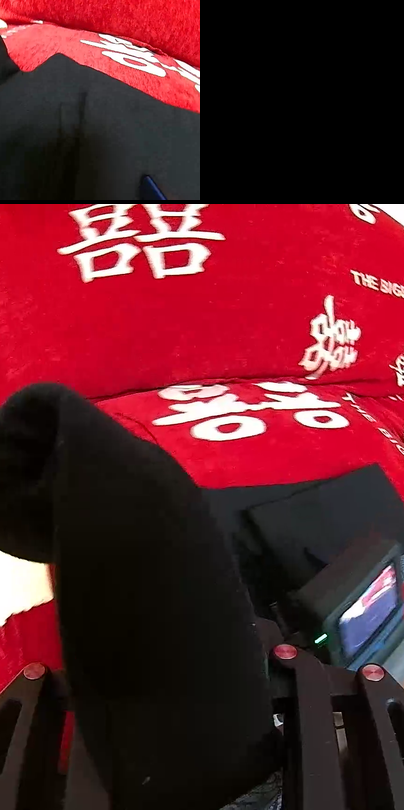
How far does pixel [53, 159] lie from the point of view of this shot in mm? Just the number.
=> 103
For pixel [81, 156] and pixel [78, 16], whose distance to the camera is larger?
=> pixel [78, 16]
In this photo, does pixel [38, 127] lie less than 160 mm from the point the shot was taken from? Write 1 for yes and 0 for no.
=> 1
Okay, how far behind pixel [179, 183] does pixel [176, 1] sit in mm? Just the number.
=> 242
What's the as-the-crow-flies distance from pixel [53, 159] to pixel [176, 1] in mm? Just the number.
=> 431
